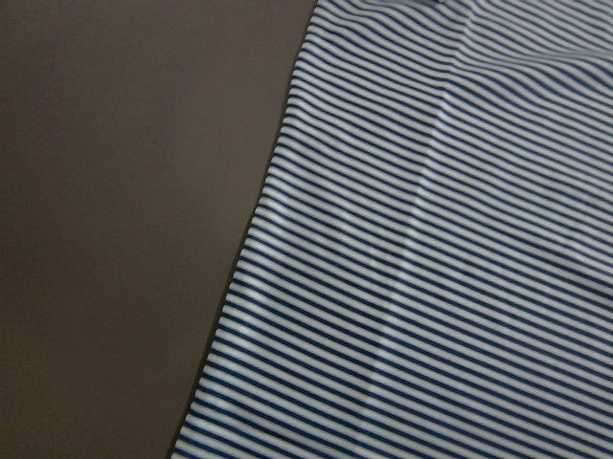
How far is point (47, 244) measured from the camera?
9.33 inches

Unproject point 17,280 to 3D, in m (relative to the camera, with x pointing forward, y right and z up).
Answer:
(0.232, -0.151, -0.025)

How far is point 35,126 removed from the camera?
0.249 metres

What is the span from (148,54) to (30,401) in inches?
7.90

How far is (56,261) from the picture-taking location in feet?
0.774

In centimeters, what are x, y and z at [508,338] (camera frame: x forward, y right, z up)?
(27.2, 12.3, -6.5)

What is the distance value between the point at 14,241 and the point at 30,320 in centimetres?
4.3

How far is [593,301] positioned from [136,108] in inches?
12.09

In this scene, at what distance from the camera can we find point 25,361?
22.5 centimetres

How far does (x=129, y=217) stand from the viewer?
0.245 meters

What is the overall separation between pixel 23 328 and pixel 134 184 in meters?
0.093

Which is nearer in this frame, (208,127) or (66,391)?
(66,391)

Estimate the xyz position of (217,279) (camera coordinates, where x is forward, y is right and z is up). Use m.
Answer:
(0.248, -0.049, -0.026)

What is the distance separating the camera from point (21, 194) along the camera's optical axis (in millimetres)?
241

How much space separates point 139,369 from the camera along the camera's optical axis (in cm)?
23.1

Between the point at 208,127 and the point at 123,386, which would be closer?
the point at 123,386

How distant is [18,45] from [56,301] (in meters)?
0.151

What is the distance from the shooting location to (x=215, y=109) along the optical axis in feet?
0.872

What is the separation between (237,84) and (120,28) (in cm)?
7.6

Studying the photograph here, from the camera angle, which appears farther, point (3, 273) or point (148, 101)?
point (148, 101)

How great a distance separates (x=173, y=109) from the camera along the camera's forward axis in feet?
0.855
